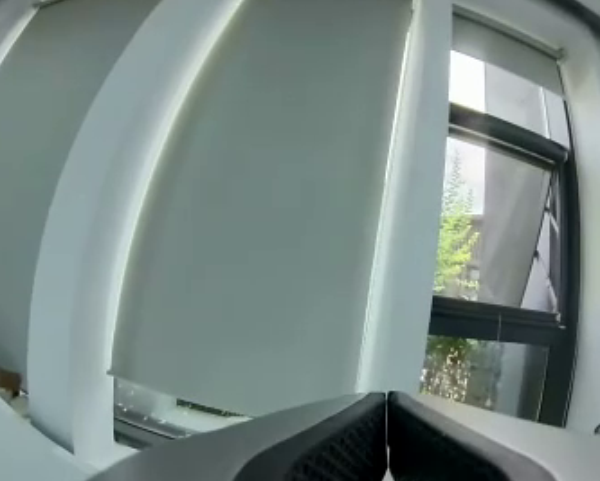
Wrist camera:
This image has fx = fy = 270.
1. What distance separates the spot at x=227, y=69 from the camera? Give it in centimeters. Roughly is fine. Just the number.
96
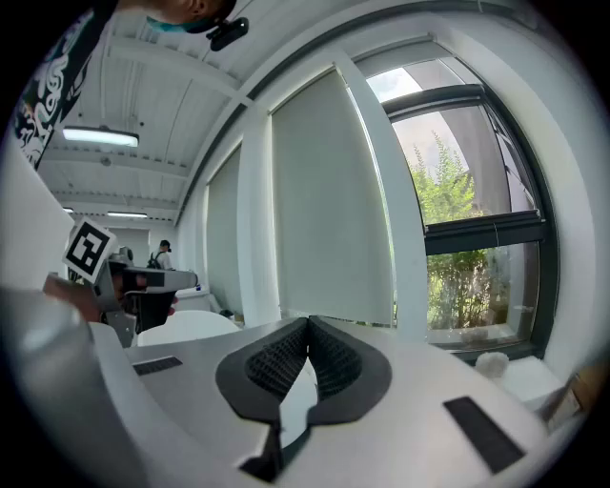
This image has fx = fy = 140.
2. What distance separates the spot at x=278, y=255 from the camera? Give it in centimeters. Roughly is fine. Just the number.
98
